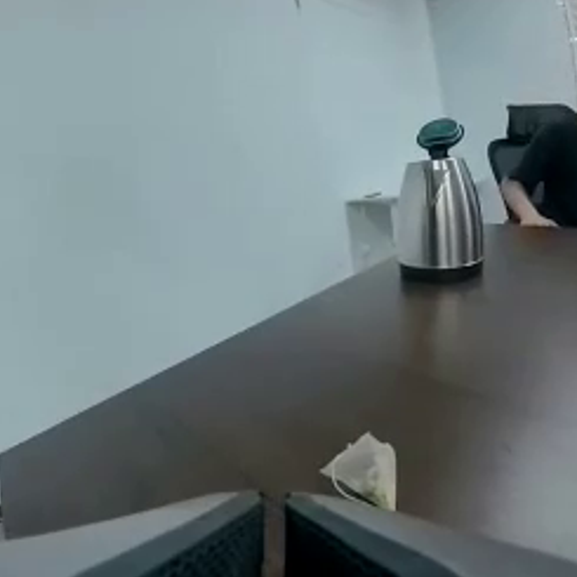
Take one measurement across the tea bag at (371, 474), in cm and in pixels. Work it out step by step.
Actual span: about 5.3 cm
Endpoints: (343, 447), (397, 500)
Span in the image = sqrt((397 - 343)^2 + (500 - 447)^2) = 76 px
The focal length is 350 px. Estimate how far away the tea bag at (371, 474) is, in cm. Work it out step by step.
Distance from the camera = focal length * actual span / span in the image = 350 * 5.3 / 76 = 24.4 cm
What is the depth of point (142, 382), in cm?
44.8
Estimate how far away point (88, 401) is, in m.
1.461
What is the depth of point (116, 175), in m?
1.367
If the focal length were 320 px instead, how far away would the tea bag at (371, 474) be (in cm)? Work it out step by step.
Distance from the camera = focal length * actual span / span in the image = 320 * 5.3 / 76 = 22.3 cm
